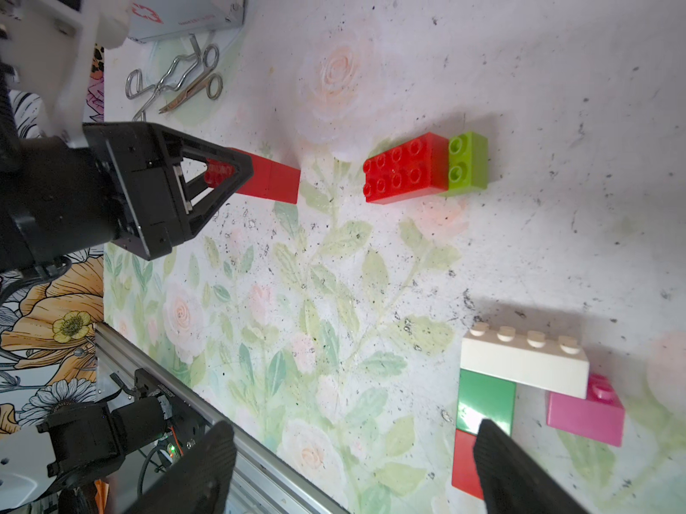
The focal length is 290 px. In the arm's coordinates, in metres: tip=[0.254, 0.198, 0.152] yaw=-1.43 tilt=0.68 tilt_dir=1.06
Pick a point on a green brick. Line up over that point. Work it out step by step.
Green brick: at (485, 393)
Where the gripper would land: (460, 330)
Offset right in the image ≈ 0.024 m
Offset up in the image ≈ -0.027 m
Image right, in the arm's axes = (cos(yaw), sin(yaw)) = (cos(-1.43), sin(-1.43)) = (0.140, -0.990)
Image up, in the arm's axes = (-sin(yaw), cos(yaw)) = (0.990, 0.140)
Move = offset right × image right + offset up × image up = 0.024 × (0.140, -0.990) + (-0.027) × (0.990, 0.140) = (-0.023, -0.028) m
Goal = tip + move = (0.254, 0.198) + (-0.023, -0.028) = (0.231, 0.170) m
Length of the move = √((-0.023)² + (-0.028)²) = 0.036 m
Lined up before the move (within 0.02 m)? 0.036 ≥ 0.02, so no
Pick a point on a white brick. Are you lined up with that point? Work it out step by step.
White brick: at (543, 363)
Where the gripper would land: (460, 330)
Offset right in the image ≈ 0.051 m
Offset up in the image ≈ -0.002 m
Image right, in the arm's axes = (cos(yaw), sin(yaw)) = (cos(-1.43), sin(-1.43)) = (0.140, -0.990)
Image up, in the arm's axes = (-sin(yaw), cos(yaw)) = (0.990, 0.140)
Move = offset right × image right + offset up × image up = 0.051 × (0.140, -0.990) + (-0.002) × (0.990, 0.140) = (0.005, -0.051) m
Goal = tip + move = (0.254, 0.198) + (0.005, -0.051) = (0.259, 0.147) m
Length of the move = √(0.005² + (-0.051)²) = 0.051 m
Lined up (within 0.02 m)? 0.051 ≥ 0.02, so no
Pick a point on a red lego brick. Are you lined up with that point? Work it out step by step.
Red lego brick: at (405, 174)
Where the gripper would land: (460, 330)
Offset right in the image ≈ -0.031 m
Offset up in the image ≈ 0.102 m
Image right, in the arm's axes = (cos(yaw), sin(yaw)) = (cos(-1.43), sin(-1.43)) = (0.140, -0.990)
Image up, in the arm's axes = (-sin(yaw), cos(yaw)) = (0.990, 0.140)
Move = offset right × image right + offset up × image up = -0.031 × (0.140, -0.990) + 0.102 × (0.990, 0.140) = (0.097, 0.045) m
Goal = tip + move = (0.254, 0.198) + (0.097, 0.045) = (0.351, 0.243) m
Length of the move = √(0.097² + 0.045²) = 0.107 m
Lined up (within 0.02 m)? 0.107 ≥ 0.02, so no
